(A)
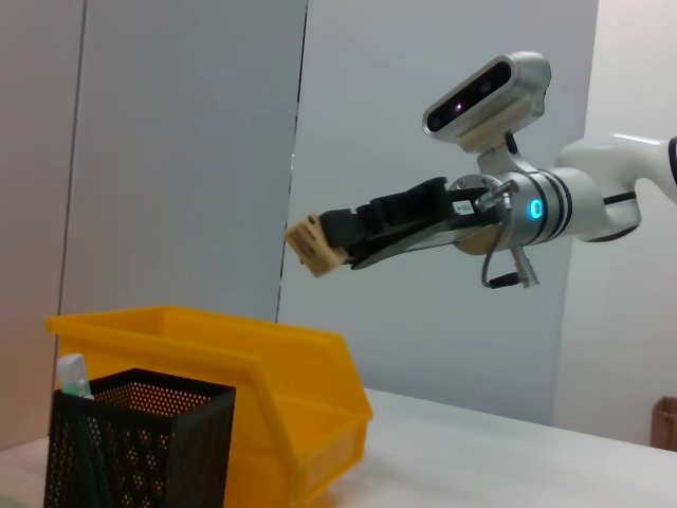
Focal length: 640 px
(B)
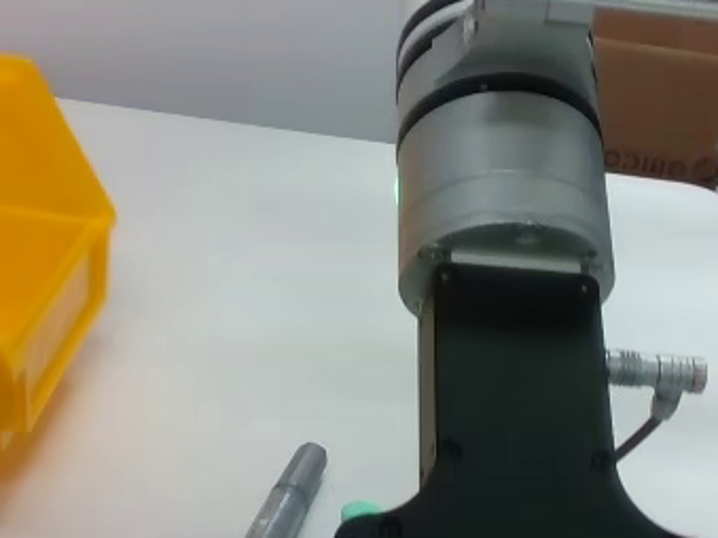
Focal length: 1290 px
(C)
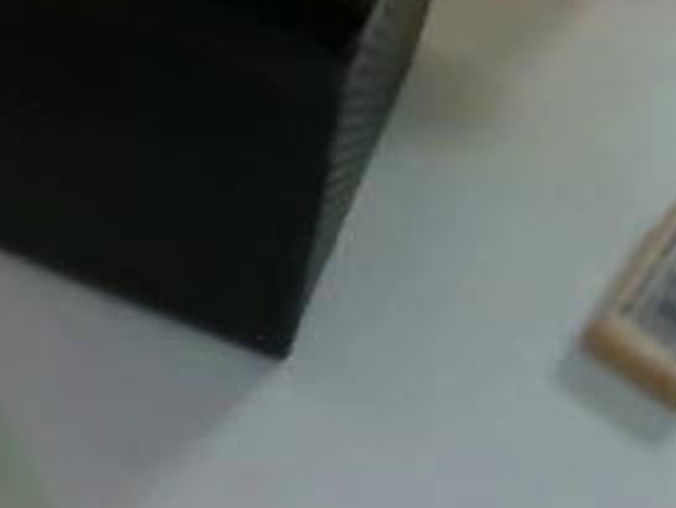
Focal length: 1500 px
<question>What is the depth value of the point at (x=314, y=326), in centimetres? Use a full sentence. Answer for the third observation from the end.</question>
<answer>The point at (x=314, y=326) is at a depth of 93.8 cm.</answer>
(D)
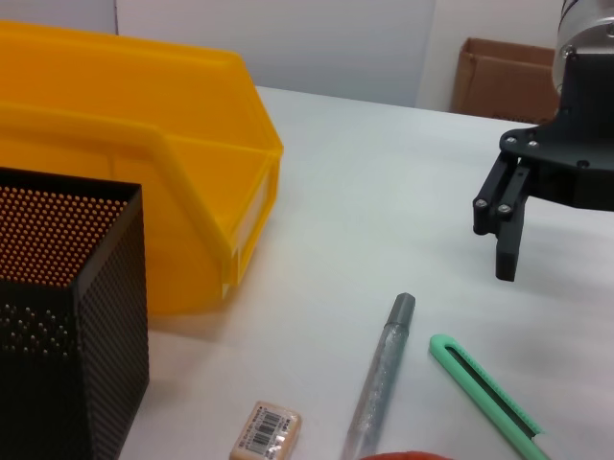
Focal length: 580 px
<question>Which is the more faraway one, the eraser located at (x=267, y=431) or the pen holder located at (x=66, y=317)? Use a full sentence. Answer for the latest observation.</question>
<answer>Of the eraser located at (x=267, y=431) and the pen holder located at (x=66, y=317), the one with the larger depth is the eraser.</answer>
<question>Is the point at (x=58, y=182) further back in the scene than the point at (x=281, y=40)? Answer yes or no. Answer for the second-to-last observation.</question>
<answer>yes</answer>
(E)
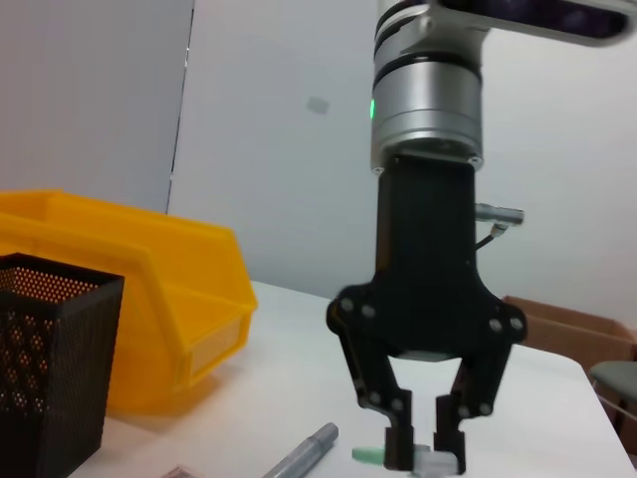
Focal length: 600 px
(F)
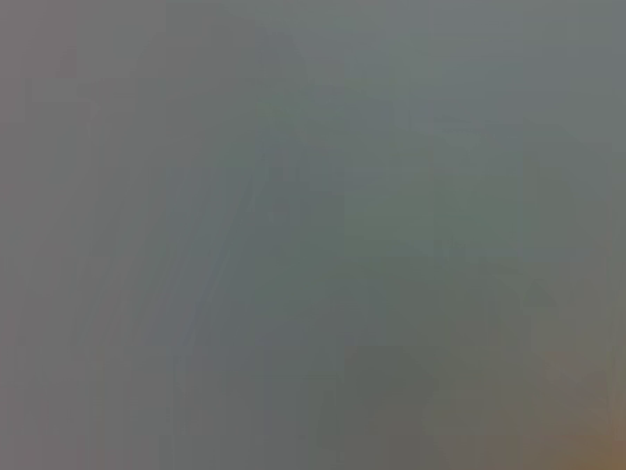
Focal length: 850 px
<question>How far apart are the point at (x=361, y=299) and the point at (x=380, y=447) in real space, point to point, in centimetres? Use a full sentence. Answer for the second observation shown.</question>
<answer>The point at (x=361, y=299) and the point at (x=380, y=447) are 13.2 cm apart.</answer>
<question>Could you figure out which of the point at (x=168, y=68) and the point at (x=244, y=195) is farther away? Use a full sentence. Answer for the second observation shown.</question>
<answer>Of the point at (x=168, y=68) and the point at (x=244, y=195), the more remote from the camera is the point at (x=168, y=68).</answer>
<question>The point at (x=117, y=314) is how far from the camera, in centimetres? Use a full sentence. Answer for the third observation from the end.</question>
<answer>Measured from the camera, the point at (x=117, y=314) is 22.5 cm away.</answer>
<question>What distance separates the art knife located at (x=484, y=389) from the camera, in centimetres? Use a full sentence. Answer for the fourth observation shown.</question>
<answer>The range from the camera to the art knife located at (x=484, y=389) is 29.9 cm.</answer>
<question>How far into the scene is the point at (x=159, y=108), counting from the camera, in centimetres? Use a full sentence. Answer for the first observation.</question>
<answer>In camera coordinates, the point at (x=159, y=108) has a depth of 67.0 cm.</answer>
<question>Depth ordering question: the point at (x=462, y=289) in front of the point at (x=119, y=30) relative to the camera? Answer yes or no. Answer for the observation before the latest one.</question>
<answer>yes</answer>
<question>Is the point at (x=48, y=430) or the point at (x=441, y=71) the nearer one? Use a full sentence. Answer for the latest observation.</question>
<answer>Between the point at (x=441, y=71) and the point at (x=48, y=430), the nearer to the camera turns out to be the point at (x=48, y=430).</answer>
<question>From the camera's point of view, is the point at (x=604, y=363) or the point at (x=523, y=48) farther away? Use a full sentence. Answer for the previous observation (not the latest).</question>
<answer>Between the point at (x=604, y=363) and the point at (x=523, y=48), the one that lies farther from the camera is the point at (x=523, y=48).</answer>
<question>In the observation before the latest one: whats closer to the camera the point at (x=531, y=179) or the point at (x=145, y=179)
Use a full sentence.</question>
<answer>Measured from the camera, the closer of the point at (x=531, y=179) and the point at (x=145, y=179) is the point at (x=145, y=179).</answer>
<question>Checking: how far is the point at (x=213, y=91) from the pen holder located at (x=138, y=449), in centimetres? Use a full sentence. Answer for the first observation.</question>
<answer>The direct distance between the point at (x=213, y=91) and the pen holder located at (x=138, y=449) works out to 52.2 cm.</answer>
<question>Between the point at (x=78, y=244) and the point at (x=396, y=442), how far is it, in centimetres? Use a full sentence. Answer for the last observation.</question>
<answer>The point at (x=396, y=442) and the point at (x=78, y=244) are 17.8 cm apart.</answer>
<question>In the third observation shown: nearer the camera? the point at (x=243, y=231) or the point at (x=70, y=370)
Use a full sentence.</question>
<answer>Comparing the point at (x=243, y=231) with the point at (x=70, y=370), the nearer to the camera is the point at (x=243, y=231).</answer>
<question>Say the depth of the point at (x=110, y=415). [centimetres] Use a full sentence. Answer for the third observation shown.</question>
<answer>The point at (x=110, y=415) has a depth from the camera of 26.1 cm.</answer>
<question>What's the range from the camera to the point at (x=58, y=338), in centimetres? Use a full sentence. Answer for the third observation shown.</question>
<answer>The distance between the lens and the point at (x=58, y=338) is 26.6 cm.</answer>
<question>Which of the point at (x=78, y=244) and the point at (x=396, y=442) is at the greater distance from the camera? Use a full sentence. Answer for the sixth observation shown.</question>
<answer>Of the point at (x=78, y=244) and the point at (x=396, y=442), the more remote from the camera is the point at (x=396, y=442).</answer>
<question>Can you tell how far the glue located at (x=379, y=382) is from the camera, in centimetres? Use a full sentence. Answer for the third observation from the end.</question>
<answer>The distance between the lens and the glue located at (x=379, y=382) is 28.9 cm.</answer>
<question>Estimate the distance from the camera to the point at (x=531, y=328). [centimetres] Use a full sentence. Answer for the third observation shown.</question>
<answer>The estimated depth of the point at (x=531, y=328) from the camera is 27.5 cm.</answer>
